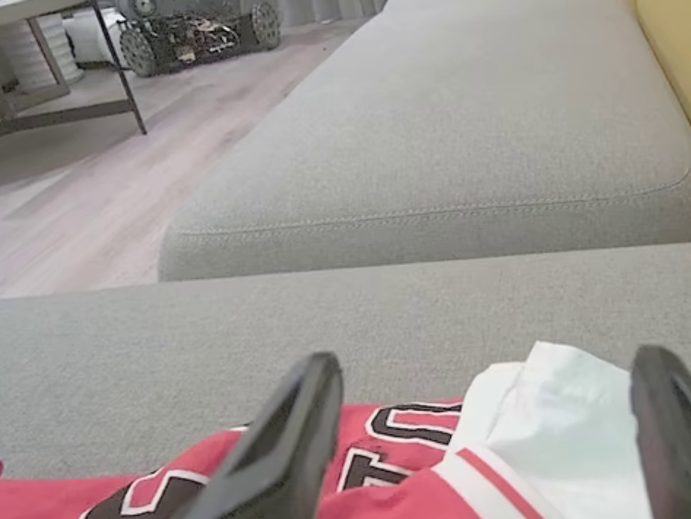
distance camera the spot at 620,284
Round it.
Answer: 0.4 meters
Is the spot at 139,212 further away from the camera than the spot at 151,76? True or false?
Answer: False
distance camera the spot at 189,332
Round it.
Answer: 0.5 meters
Now determine: the spot at 478,0 or the spot at 34,179, which is farther from the camera?
Answer: The spot at 34,179
From the camera, how far is the spot at 680,76? Round it.
Answer: 0.9 meters
